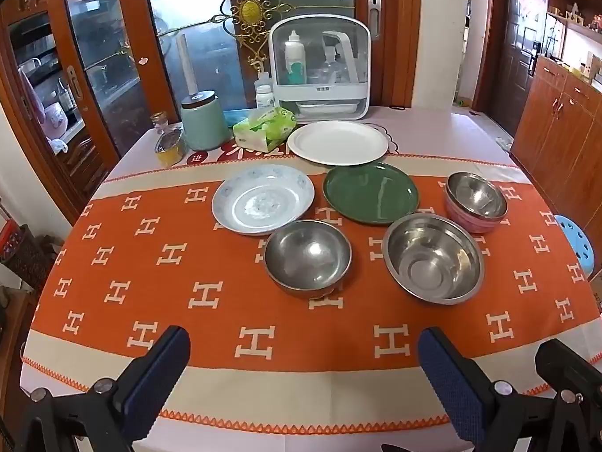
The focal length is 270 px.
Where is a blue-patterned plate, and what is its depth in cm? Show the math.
Position in the image: (264, 198)
Edges: (216, 220), (306, 175)
Apparent size = √((306 - 216)² + (220 - 175)²) = 101 px
Actual size ≈ 18.0 cm
Distance = focal length · actual size / apparent size = 270 · 18.0 / 101 = 48.1 cm
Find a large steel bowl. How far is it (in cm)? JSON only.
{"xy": [434, 256], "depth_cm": 38.5}
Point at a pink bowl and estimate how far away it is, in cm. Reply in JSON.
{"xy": [476, 221], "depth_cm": 36.4}
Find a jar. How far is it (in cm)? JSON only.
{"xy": [168, 146], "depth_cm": 58.4}
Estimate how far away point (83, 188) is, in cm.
116.8
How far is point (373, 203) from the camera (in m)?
0.462
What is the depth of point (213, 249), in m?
0.426
